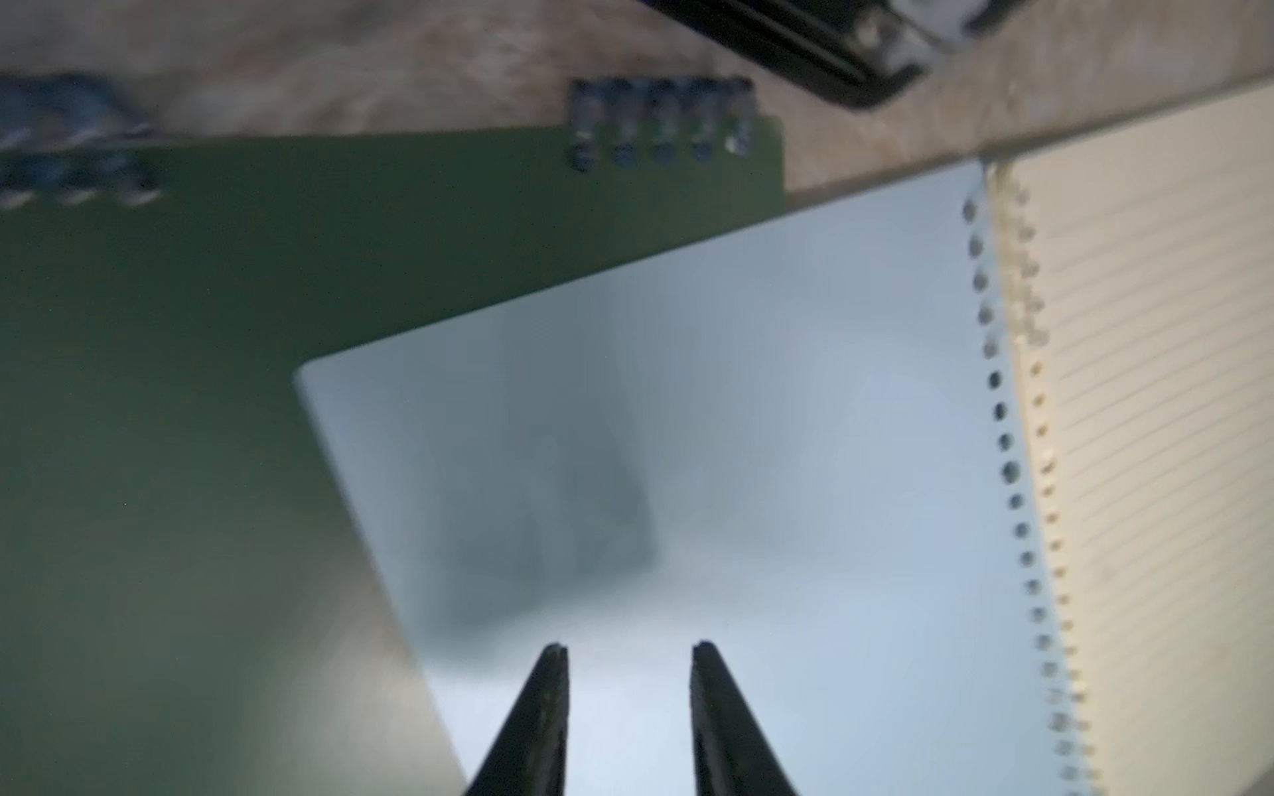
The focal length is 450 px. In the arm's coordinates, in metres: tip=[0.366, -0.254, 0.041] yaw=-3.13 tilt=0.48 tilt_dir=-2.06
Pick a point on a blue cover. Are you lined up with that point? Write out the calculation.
Blue cover: at (758, 448)
Going straight down, the gripper lands at: (612, 611)
Gap right in the image ≈ 0.040 m
Gap up in the image ≈ 0.038 m
Image right, in the arm's axes = (cos(yaw), sin(yaw)) = (cos(-3.13), sin(-3.13)) = (-1.000, -0.012)
Image up, in the arm's axes = (-sin(yaw), cos(yaw)) = (0.012, -1.000)
Move = gap right × image right + gap up × image up = 0.040 × (-1.000, -0.012) + 0.038 × (0.012, -1.000) = (-0.040, -0.038) m
Target = tip + move = (0.366, -0.254) + (-0.040, -0.038) = (0.326, -0.292) m
Distance to move = √((-0.040)² + (-0.038)²) = 0.055 m
Lined up (within 0.02 m)? 0.055 ≥ 0.02, so no
